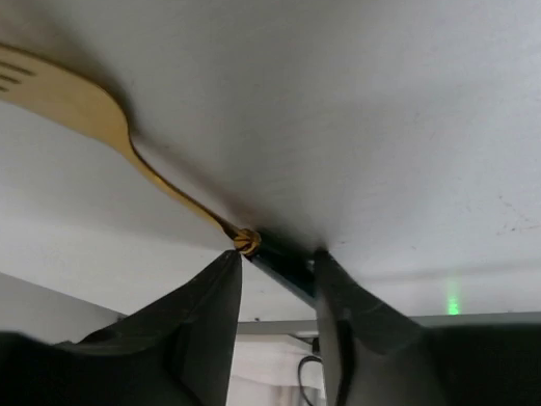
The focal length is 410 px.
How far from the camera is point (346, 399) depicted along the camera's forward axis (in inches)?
3.07

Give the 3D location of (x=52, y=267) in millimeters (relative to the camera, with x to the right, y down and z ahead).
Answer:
(-112, 33, 212)

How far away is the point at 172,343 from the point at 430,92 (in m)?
0.065

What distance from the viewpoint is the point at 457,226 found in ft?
0.376

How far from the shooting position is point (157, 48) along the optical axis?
2.89 inches

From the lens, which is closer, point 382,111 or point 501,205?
point 382,111

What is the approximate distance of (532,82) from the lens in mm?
67

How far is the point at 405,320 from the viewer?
8.1cm

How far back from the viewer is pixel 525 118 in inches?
2.93

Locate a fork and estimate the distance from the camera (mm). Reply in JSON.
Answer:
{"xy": [90, 110], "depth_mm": 90}

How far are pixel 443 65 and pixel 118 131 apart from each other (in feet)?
0.228

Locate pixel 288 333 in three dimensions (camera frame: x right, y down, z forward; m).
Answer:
(0.012, 0.088, 0.270)

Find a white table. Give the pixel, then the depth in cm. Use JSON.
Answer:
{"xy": [423, 115], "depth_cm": 7.8}

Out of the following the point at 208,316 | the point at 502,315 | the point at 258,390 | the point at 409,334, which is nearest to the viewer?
the point at 409,334

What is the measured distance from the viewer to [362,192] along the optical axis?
0.346 ft

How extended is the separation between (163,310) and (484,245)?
9.6 centimetres

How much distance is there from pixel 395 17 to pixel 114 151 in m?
0.075

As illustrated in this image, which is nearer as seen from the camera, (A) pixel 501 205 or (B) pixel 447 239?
(A) pixel 501 205

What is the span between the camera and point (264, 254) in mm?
138
